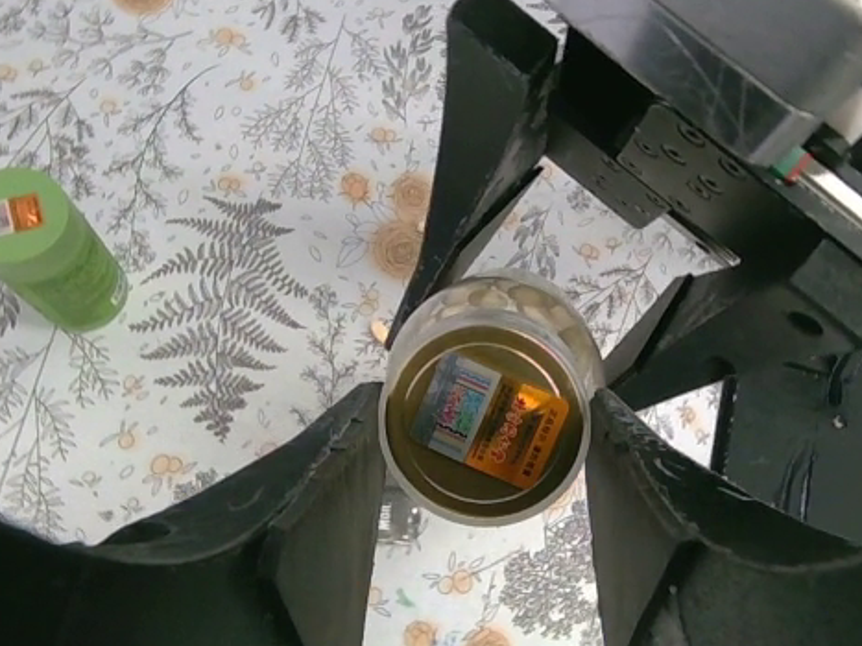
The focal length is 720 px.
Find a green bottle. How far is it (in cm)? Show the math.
Pixel: (15, 218)
Edge pixels: (8, 284), (79, 212)
Size in the image = sqrt((79 - 8)**2 + (284 - 212)**2) = 101 px
Real size ~ 4.9 cm
Depth = focal length * real size / size in the image = 720 * 4.9 / 101 = 34.9 cm
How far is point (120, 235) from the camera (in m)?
0.446
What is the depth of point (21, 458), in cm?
39.4
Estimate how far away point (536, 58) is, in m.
0.135
